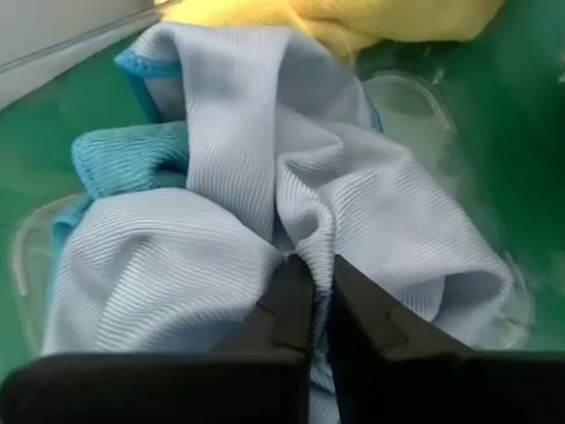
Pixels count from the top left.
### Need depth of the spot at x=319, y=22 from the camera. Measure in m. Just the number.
0.155

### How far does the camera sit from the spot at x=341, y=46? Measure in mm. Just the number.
169

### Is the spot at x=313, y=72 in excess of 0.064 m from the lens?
yes

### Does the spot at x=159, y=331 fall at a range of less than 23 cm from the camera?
yes

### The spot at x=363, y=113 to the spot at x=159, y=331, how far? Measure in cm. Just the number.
11.6

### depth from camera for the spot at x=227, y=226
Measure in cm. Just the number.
10.8

